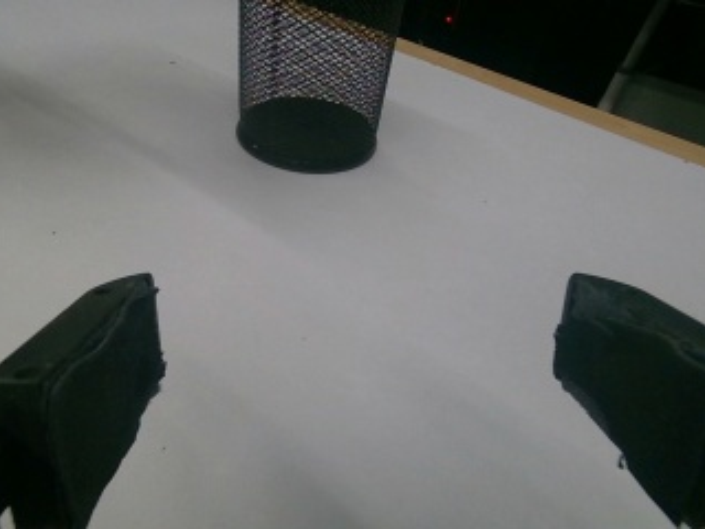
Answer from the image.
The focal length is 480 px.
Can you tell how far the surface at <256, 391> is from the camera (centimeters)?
It's roughly 15.7cm from the lens.
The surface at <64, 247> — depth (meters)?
0.189m from the camera.
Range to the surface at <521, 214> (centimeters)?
Looks like 26.2cm.
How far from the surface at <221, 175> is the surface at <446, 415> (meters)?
Roughly 0.163m in a straight line.
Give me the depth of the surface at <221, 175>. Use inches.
Around 9.7in.
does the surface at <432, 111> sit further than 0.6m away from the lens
no
